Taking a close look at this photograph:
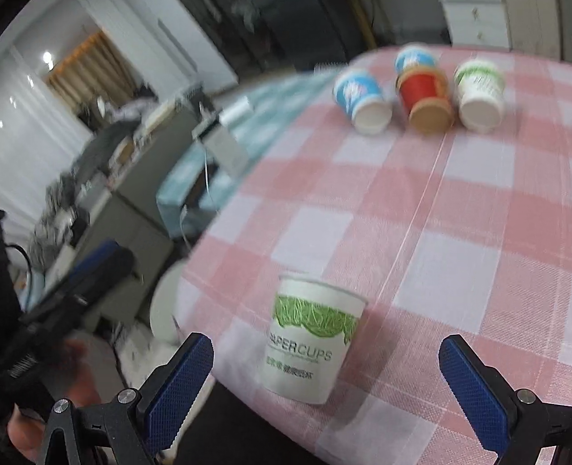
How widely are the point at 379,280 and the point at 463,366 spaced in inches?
6.33

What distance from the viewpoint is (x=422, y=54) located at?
32.1 cm

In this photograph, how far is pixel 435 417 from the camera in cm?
14.2

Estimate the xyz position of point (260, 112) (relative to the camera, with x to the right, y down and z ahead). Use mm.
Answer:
(-95, -407, 869)

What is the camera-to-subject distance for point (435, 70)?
279mm

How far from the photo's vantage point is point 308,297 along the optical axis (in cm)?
17.9

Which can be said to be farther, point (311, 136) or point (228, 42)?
point (228, 42)

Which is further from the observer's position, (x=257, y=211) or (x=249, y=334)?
(x=257, y=211)

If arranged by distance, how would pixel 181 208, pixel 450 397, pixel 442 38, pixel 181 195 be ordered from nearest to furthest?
pixel 450 397, pixel 181 208, pixel 181 195, pixel 442 38

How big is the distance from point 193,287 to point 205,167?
531 millimetres

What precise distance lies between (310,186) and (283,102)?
589mm

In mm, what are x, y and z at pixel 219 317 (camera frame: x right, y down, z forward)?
(-81, 99, 310)

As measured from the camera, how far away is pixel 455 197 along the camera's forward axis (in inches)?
9.29

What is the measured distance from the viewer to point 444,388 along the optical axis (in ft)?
0.499

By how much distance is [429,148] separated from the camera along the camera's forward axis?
0.954 feet

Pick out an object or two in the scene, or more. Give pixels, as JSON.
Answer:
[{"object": "upright green-band cup", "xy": [310, 340]}]

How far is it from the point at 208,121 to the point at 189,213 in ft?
0.849

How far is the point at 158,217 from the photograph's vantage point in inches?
42.91
